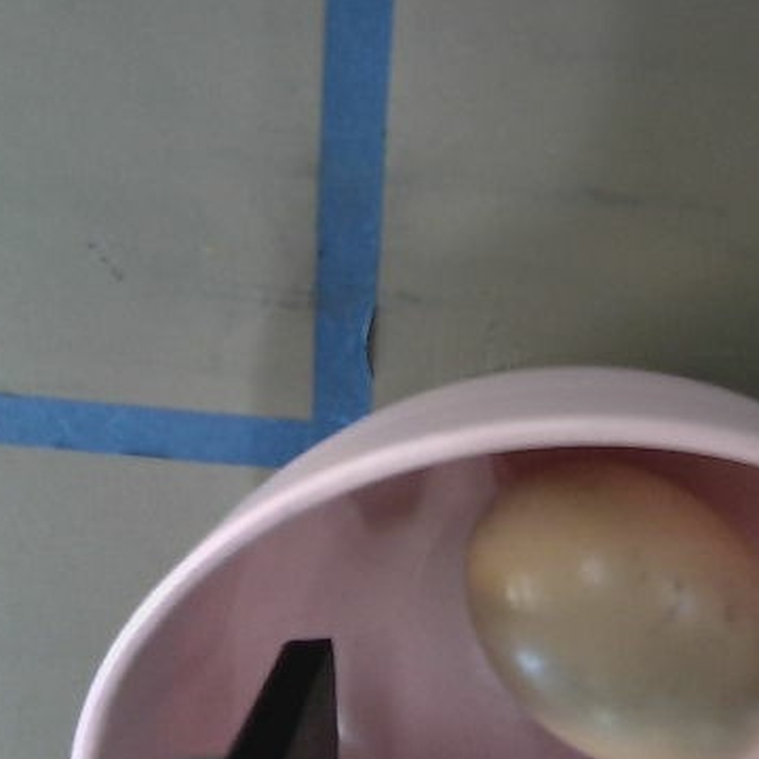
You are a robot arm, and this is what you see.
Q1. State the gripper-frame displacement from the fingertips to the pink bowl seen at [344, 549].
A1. left by 4.0 centimetres, up by 2.1 centimetres, back by 0.1 centimetres

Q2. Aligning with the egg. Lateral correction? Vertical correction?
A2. right by 0.5 centimetres, up by 1.4 centimetres

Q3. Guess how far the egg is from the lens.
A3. approx. 14.7 centimetres

